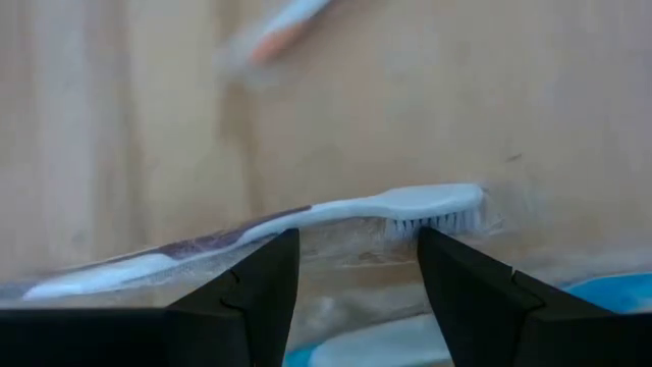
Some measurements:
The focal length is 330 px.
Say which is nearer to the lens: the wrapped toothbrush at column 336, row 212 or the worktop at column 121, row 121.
the wrapped toothbrush

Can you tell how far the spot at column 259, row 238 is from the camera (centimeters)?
10.7 cm

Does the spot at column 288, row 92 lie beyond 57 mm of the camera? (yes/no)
yes

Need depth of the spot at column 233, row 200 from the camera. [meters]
0.118 m

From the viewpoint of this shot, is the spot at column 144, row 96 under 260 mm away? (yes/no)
yes

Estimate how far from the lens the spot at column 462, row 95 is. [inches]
4.2 in

